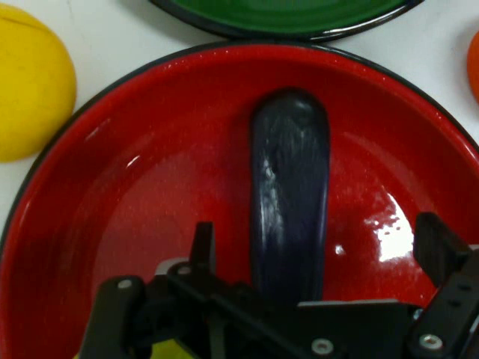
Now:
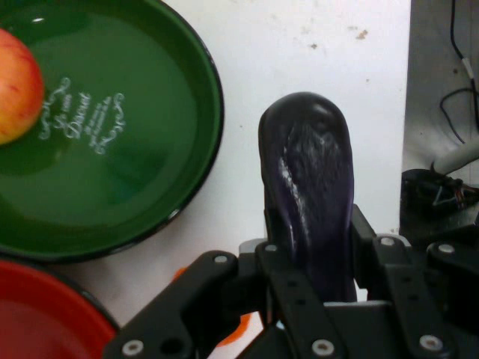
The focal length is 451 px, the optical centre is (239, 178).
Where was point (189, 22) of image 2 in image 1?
out of view
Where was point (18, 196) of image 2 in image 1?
out of view
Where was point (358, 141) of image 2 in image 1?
out of view
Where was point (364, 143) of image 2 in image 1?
out of view
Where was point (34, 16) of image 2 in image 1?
out of view
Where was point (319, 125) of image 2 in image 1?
moved
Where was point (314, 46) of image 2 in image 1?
out of view
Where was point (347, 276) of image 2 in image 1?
moved
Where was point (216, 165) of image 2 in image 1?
out of view
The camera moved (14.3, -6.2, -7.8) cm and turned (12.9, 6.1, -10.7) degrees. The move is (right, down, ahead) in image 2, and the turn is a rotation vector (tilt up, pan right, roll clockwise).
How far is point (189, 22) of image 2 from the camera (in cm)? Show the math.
In image 1: out of view, so can't triangulate
Estimated depth: about 38.7 cm
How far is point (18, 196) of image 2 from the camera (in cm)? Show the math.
In image 1: out of view, so can't triangulate
Estimated depth: about 32.8 cm
